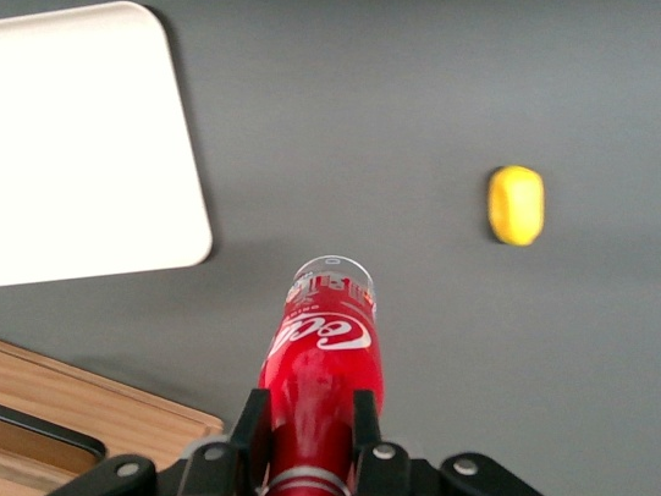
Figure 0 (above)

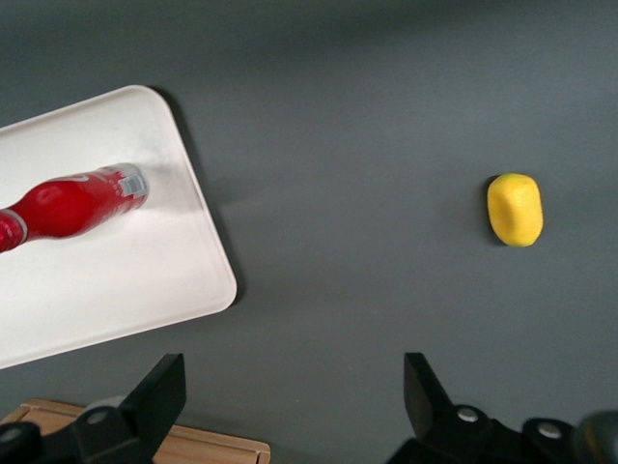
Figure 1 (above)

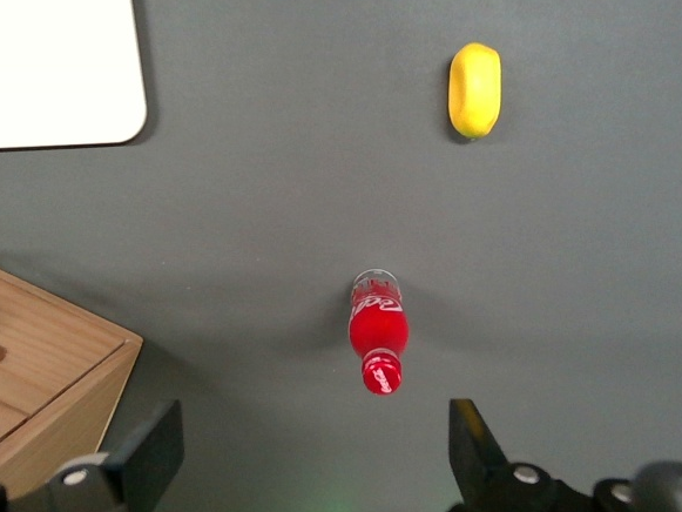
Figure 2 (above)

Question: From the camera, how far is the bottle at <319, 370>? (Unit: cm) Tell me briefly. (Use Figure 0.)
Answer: Around 15.8 cm.

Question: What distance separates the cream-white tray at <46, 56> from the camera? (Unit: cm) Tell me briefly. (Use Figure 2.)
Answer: 44.6 cm.

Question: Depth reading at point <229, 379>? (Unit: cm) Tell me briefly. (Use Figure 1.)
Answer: 49.0 cm from the camera.

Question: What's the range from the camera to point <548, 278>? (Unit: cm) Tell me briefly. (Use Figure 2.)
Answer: About 48.7 cm.

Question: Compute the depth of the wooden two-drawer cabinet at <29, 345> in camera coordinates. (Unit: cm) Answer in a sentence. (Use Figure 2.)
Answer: That's 42.1 cm.

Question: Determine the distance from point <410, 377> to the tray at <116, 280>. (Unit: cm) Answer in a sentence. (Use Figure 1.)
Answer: They're about 42.3 cm apart.

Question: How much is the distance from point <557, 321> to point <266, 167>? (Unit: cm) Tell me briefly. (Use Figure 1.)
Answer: Somewhere around 40.5 cm.

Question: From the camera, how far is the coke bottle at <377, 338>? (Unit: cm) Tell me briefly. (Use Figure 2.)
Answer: About 35.5 cm from the camera.

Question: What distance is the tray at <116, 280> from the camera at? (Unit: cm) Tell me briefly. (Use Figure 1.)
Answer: About 44.9 cm from the camera.

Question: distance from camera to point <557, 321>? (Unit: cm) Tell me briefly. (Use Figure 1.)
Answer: Roughly 46.2 cm.

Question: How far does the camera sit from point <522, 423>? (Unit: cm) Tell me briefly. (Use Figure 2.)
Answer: Around 53.2 cm.

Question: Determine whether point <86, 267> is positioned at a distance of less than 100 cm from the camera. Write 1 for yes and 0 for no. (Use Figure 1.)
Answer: 1

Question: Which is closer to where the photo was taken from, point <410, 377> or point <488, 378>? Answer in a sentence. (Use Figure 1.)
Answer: Point <410, 377> is closer.

